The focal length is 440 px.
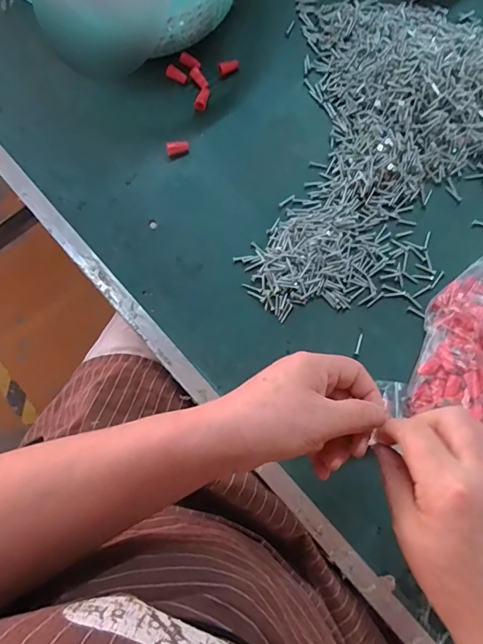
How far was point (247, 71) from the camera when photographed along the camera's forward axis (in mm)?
476

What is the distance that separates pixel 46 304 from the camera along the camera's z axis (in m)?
1.209

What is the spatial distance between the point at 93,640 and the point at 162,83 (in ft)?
1.577

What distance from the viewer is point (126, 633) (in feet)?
0.707

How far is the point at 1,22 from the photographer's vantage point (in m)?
0.489

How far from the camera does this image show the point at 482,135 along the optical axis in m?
0.450

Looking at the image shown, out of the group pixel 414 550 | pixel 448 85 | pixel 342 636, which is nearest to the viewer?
pixel 414 550

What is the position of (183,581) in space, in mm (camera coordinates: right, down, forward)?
(-38, 169, 286)

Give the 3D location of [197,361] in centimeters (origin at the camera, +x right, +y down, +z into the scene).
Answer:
(-4.2, 3.8, 42.1)

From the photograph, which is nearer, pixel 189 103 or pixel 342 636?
pixel 342 636

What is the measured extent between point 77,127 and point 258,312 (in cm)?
27.3

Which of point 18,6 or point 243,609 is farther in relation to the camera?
point 18,6

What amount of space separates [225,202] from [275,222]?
5.6cm

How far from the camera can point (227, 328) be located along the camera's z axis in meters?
0.430

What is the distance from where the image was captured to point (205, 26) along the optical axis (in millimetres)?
452

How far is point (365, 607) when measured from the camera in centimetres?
39.2

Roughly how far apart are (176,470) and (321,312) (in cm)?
22.4

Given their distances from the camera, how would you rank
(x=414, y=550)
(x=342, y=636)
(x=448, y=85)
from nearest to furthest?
1. (x=414, y=550)
2. (x=342, y=636)
3. (x=448, y=85)

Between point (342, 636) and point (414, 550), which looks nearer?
point (414, 550)

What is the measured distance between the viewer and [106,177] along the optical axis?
451mm

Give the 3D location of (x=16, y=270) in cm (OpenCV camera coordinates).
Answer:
(-59.2, -13.5, 115.3)

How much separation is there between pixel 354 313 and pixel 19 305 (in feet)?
3.458

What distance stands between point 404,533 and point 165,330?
26.6 centimetres
